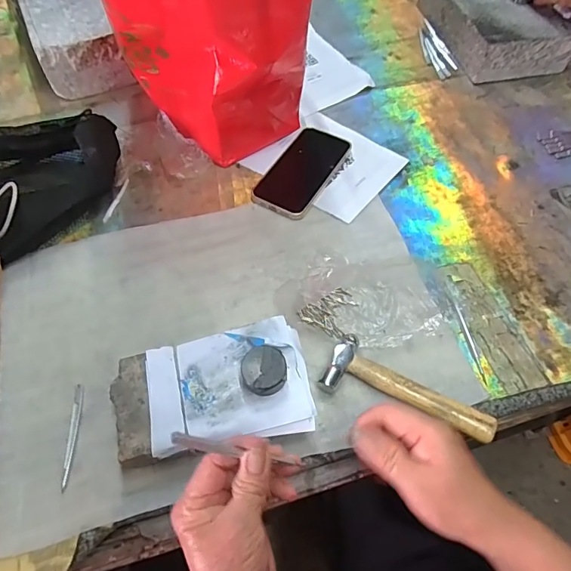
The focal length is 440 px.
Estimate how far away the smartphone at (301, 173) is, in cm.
56.4
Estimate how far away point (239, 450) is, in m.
0.29
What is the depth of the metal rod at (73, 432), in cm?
39.8
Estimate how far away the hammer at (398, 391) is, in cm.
41.3
